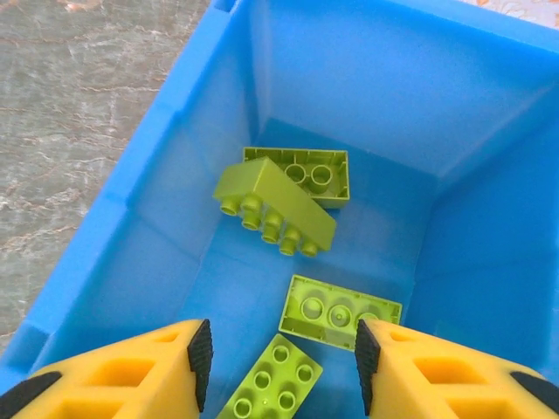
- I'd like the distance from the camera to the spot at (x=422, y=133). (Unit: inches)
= 7.6
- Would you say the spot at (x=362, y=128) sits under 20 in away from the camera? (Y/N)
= Y.
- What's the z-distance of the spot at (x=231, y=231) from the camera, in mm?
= 215
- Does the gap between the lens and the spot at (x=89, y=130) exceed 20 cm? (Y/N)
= Y.
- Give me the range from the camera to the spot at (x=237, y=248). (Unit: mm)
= 213
